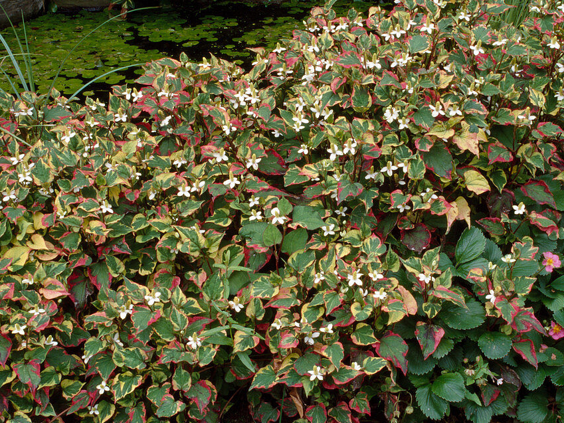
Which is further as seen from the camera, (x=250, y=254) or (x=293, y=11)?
(x=293, y=11)

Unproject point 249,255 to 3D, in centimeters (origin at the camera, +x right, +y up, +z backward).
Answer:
(-11, -15, -190)

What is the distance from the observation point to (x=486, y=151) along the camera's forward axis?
1.94 meters

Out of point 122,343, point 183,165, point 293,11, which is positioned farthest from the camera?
point 293,11

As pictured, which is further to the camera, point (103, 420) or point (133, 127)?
point (133, 127)

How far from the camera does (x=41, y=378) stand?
1.74m

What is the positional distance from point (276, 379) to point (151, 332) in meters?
0.41

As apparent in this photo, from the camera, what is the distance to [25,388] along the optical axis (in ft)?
5.75

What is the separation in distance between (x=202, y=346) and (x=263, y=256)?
370 millimetres

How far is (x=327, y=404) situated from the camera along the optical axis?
70.6 inches

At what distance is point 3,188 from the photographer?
1.87m

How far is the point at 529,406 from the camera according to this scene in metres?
1.89

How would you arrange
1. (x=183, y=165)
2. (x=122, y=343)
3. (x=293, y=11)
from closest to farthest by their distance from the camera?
(x=122, y=343), (x=183, y=165), (x=293, y=11)

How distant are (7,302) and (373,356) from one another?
1139 millimetres

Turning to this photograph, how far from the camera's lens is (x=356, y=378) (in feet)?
5.70

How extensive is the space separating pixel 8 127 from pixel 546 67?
203 centimetres

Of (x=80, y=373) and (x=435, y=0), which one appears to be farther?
(x=435, y=0)

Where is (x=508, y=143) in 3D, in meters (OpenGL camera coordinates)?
(0.78, 0.23, -1.94)

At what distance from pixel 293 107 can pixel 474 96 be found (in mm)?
618

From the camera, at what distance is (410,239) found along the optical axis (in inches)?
73.8

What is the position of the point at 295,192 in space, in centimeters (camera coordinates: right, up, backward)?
(5, 7, -207)

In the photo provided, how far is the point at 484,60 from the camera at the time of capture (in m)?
2.04

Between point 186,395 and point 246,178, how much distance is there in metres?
0.72
